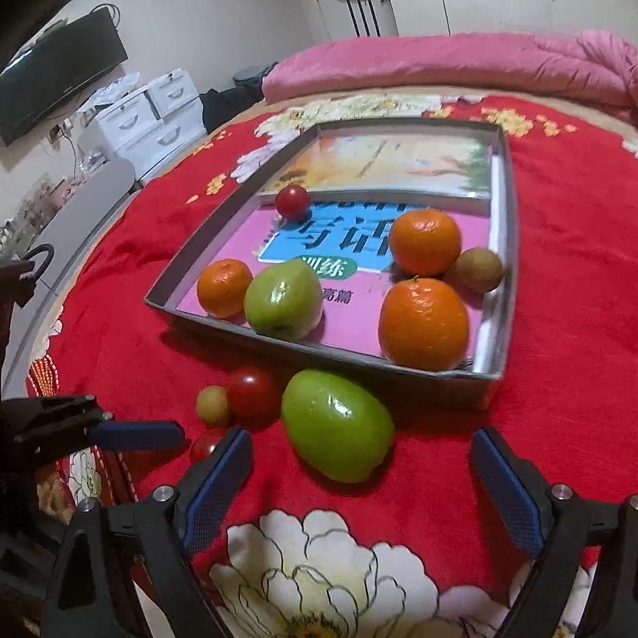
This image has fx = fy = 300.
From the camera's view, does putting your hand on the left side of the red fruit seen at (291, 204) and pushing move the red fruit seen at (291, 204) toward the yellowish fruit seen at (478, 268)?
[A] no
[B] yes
B
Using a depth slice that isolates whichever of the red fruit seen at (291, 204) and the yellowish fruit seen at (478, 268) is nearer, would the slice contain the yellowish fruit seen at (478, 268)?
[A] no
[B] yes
B
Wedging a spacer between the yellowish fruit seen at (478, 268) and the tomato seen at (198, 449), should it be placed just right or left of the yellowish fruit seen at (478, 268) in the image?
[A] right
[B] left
B
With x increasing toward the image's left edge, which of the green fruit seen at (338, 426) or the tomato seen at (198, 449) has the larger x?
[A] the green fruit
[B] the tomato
B
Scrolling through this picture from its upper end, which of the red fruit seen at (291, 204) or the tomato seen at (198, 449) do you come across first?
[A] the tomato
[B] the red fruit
B
